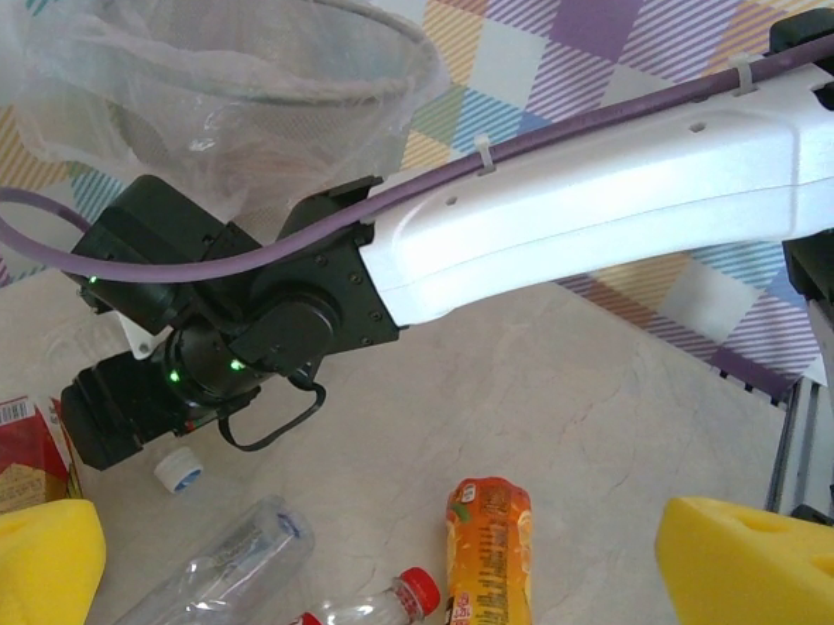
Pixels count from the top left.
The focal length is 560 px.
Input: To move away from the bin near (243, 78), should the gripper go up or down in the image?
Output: down
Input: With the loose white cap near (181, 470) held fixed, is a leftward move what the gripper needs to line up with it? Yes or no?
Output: yes
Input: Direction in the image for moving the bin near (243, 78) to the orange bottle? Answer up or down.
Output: down
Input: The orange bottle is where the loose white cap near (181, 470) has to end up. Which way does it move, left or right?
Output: right
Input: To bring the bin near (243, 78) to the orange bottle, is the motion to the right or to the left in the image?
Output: right
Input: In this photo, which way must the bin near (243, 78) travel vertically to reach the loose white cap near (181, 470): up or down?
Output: down
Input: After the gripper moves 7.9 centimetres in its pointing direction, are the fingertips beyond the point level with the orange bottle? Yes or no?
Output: no
